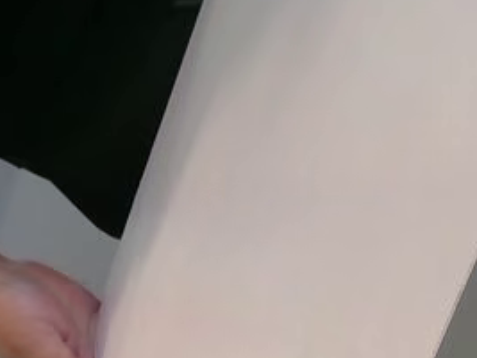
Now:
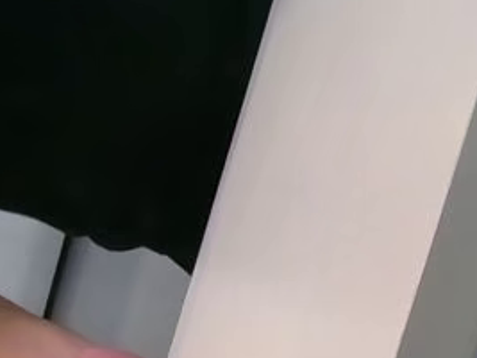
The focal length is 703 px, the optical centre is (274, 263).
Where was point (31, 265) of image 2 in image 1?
out of view
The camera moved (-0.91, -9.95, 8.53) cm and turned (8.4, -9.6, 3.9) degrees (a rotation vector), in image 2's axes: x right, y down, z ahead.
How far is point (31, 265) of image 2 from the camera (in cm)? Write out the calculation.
Match in image 1: out of view, so can't triangulate
Depth by eye ≈ 118.9 cm
